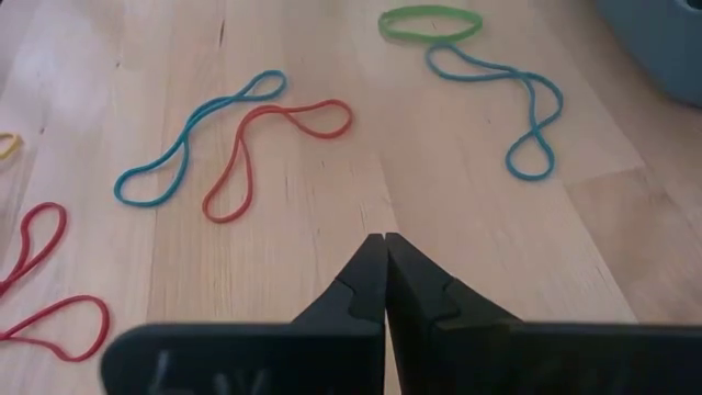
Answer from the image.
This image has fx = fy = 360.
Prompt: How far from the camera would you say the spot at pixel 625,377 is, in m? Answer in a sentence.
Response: The range from the camera to the spot at pixel 625,377 is 0.04m.

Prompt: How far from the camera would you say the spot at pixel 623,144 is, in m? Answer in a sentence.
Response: The range from the camera to the spot at pixel 623,144 is 0.20m.

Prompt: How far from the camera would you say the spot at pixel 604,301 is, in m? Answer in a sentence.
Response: The range from the camera to the spot at pixel 604,301 is 0.16m.

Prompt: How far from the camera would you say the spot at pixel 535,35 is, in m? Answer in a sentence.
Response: The range from the camera to the spot at pixel 535,35 is 0.25m.

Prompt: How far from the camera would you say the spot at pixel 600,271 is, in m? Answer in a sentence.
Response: The range from the camera to the spot at pixel 600,271 is 0.17m.

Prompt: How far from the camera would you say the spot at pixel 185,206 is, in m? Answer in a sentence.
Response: The range from the camera to the spot at pixel 185,206 is 0.22m.

